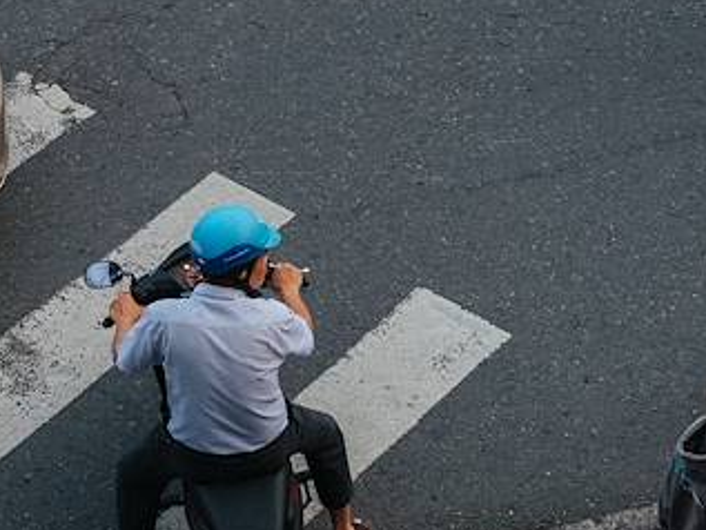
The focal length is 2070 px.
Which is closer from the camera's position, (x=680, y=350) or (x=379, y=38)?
(x=680, y=350)

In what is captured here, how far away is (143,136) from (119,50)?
64cm

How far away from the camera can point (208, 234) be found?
604cm

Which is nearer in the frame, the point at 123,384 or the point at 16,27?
the point at 123,384

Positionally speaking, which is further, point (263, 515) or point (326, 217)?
point (326, 217)

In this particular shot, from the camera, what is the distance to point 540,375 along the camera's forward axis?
782cm

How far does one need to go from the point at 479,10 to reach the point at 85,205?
7.12 feet

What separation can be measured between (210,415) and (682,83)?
3.73 metres

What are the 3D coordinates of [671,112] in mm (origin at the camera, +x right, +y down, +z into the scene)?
(1372, -658, 8971)

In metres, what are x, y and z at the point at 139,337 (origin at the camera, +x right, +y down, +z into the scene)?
(-0.63, 0.21, 6.10)

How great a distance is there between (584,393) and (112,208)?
212 centimetres

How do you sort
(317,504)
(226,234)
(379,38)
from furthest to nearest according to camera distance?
(379,38), (317,504), (226,234)

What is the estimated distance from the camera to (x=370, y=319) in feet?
26.4

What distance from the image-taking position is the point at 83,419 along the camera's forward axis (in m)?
7.64

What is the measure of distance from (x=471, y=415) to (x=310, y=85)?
2.06 meters

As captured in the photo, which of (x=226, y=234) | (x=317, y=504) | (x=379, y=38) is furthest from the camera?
(x=379, y=38)

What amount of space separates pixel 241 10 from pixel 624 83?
179 cm

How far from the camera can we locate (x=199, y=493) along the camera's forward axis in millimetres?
6389

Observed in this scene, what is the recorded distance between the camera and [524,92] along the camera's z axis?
9.07m

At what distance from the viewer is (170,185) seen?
860 cm

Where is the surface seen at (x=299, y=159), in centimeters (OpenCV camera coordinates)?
(-23, -45, 873)

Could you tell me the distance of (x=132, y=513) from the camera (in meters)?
6.70

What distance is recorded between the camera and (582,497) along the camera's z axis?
740cm
